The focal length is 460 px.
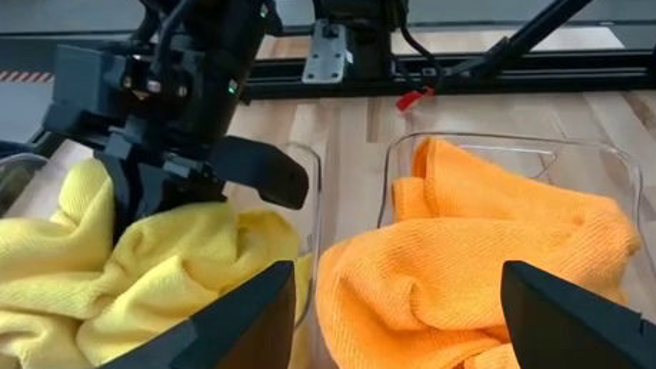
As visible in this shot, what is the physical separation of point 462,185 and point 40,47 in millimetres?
3376

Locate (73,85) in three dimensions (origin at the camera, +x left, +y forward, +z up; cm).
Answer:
(13.2, 25.0, 5.2)

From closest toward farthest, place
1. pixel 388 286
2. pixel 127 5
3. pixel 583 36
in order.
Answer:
1. pixel 388 286
2. pixel 583 36
3. pixel 127 5

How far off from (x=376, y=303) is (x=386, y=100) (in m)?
0.379

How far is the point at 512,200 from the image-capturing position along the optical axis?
0.284 metres

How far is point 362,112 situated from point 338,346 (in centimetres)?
37.4

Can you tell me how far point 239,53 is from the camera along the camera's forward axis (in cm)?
28.1

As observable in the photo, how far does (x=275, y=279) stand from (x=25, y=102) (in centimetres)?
288.9

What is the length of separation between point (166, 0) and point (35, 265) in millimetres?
148

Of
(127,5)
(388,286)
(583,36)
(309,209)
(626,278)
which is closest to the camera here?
(388,286)

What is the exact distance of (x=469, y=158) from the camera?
0.317m

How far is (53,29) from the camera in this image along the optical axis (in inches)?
126.42

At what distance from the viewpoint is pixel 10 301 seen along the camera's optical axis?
0.767ft

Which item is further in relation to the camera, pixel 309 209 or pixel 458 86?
pixel 458 86

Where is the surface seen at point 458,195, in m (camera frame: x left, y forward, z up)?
(-0.083, 0.290, -0.007)

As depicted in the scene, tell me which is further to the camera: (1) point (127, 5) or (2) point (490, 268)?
(1) point (127, 5)

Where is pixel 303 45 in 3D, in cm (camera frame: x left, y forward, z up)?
(3.4, 68.5, 20.3)

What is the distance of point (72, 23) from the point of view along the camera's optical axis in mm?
3255

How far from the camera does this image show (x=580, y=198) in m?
0.265

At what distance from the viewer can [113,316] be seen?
233 mm

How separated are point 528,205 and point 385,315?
12.1 cm

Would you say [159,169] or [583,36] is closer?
[159,169]

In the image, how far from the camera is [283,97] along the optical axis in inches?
23.47
